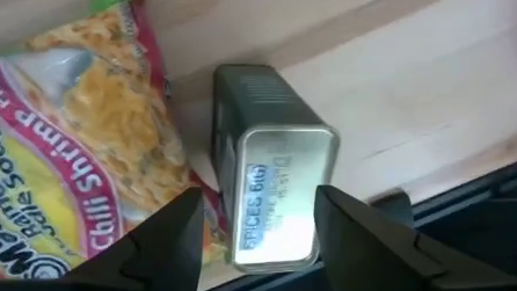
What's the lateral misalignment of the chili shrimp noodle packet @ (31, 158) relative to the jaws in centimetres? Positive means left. 8.8
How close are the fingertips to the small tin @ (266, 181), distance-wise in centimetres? 1.7
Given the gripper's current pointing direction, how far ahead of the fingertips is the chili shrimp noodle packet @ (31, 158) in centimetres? 3.8
